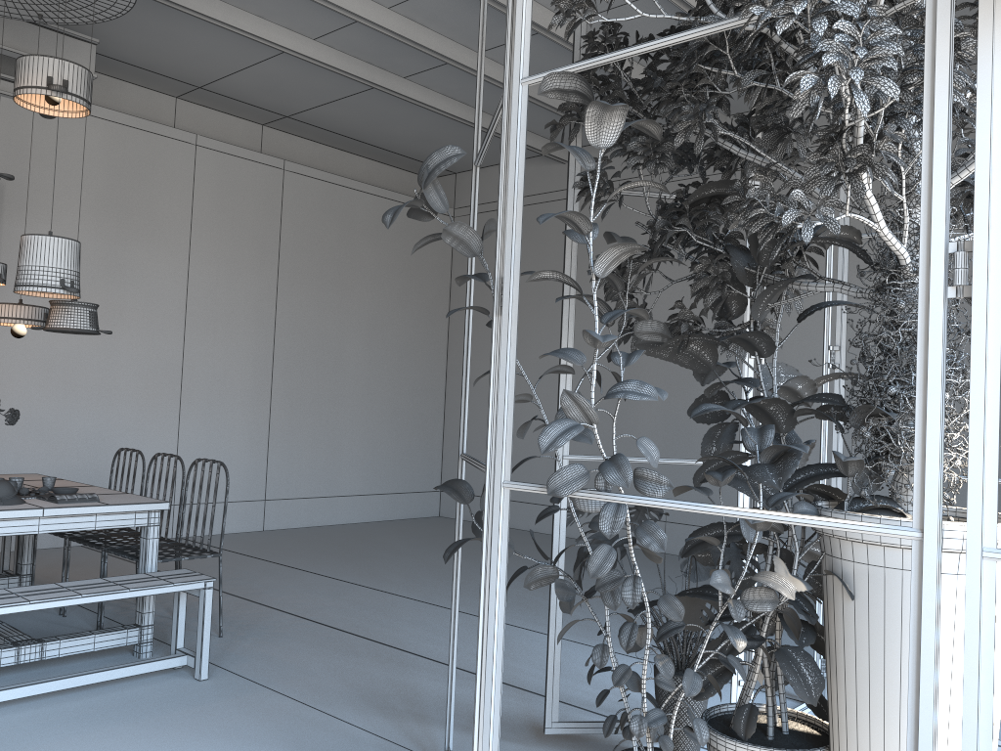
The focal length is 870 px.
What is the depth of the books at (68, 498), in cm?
432.6
